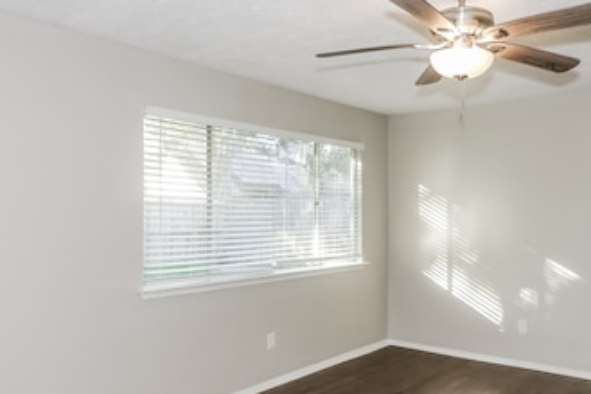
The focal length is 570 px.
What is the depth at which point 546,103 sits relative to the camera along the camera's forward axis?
4.87m

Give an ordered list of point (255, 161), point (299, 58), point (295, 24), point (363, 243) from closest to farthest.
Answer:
point (295, 24)
point (299, 58)
point (255, 161)
point (363, 243)

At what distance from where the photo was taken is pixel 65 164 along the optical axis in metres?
3.40

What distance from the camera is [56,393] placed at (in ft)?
10.9

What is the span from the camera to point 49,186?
3326 millimetres

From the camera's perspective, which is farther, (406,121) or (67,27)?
(406,121)

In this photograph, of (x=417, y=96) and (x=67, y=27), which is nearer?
(x=67, y=27)

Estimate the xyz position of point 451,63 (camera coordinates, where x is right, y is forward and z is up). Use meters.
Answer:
(0.64, 2.29, 0.54)

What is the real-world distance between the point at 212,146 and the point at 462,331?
3001mm

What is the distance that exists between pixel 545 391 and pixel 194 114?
3.41 m

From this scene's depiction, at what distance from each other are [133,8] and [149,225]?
1416 mm

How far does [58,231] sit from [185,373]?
1331 millimetres

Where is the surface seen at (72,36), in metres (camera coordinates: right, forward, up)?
(-1.26, 3.45, 0.91)

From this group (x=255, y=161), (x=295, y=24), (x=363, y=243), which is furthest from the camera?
(x=363, y=243)

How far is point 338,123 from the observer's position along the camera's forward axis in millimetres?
5317

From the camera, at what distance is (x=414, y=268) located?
226 inches

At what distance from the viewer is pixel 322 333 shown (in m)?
5.10

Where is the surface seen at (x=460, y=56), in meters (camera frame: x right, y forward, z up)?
(0.67, 2.26, 0.56)

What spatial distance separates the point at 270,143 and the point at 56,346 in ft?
7.11

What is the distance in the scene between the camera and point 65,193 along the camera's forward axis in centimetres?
340

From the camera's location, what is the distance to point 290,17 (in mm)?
3051

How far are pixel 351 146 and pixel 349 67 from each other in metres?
1.48
